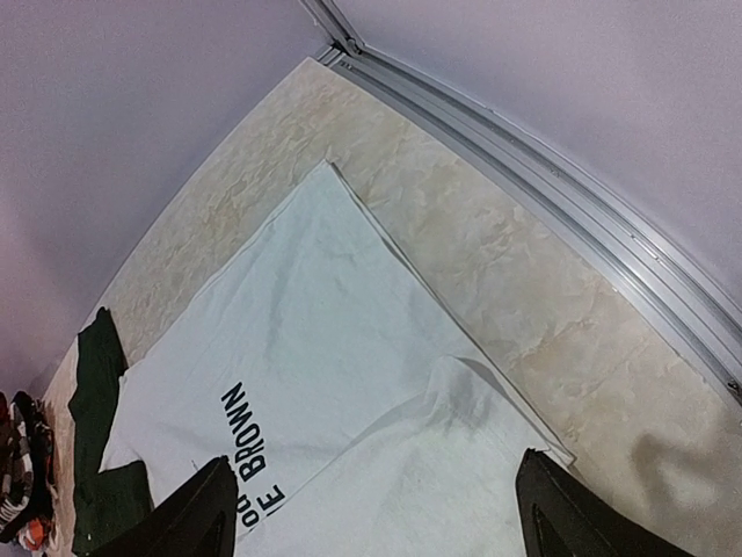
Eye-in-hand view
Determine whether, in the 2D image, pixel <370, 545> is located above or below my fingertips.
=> In the 2D image, pixel <370, 545> is below the fingertips.
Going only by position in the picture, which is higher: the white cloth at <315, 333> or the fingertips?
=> In the picture, the white cloth at <315, 333> appears higher than the fingertips.
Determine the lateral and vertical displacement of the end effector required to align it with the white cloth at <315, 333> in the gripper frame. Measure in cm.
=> To line the gripper up with the white cloth at <315, 333> in its own frame, it should move 4.5 centimetres to the left and 8.3 centimetres down.
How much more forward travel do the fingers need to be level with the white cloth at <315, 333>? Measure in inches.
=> Around 7.9 inches to go.
